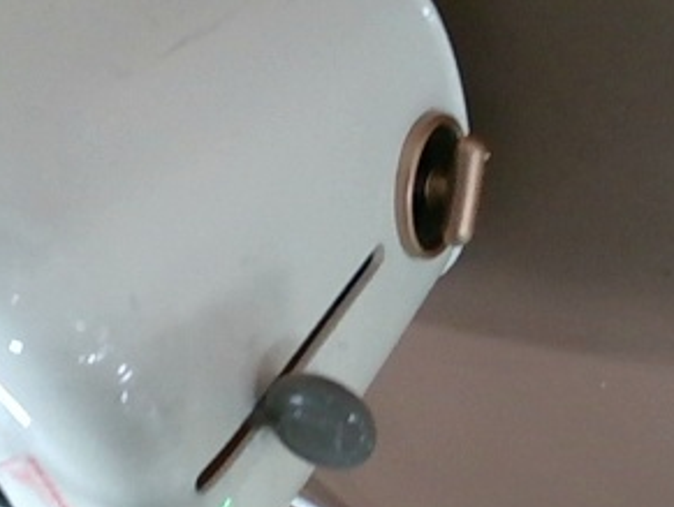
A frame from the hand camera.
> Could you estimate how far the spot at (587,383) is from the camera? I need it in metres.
~0.322 metres
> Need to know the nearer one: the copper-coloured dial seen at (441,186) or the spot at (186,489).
The spot at (186,489)
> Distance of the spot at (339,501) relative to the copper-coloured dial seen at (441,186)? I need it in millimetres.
~272 millimetres
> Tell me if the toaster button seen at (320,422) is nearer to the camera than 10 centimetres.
No
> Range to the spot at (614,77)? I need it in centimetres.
~24.4 centimetres
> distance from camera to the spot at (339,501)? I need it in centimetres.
~46.5 centimetres
